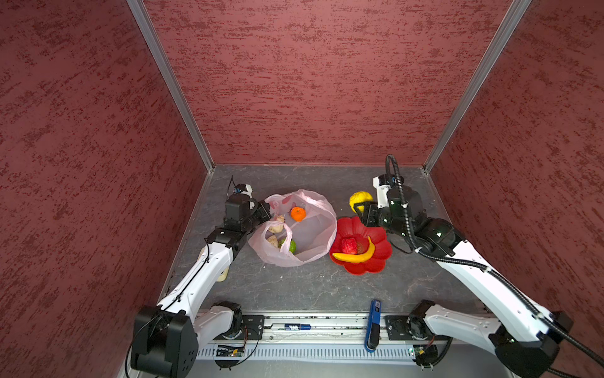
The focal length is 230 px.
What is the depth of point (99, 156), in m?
0.610
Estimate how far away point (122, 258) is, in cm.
68.5
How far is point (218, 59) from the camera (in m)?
0.852
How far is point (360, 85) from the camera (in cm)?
91.8
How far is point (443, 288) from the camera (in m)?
0.845
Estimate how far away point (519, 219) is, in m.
0.734
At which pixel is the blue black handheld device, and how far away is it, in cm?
(375, 323), 73.4 cm
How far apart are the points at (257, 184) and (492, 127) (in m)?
1.018
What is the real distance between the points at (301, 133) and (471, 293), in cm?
88.1
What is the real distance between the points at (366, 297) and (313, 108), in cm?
78.6
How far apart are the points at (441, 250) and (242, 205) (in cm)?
48.3
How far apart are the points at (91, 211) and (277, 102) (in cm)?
71.8
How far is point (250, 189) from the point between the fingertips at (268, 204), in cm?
10.3
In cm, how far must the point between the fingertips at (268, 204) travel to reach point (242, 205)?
21.7
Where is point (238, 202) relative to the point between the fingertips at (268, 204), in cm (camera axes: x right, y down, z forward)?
-3.9, -2.5, -22.3
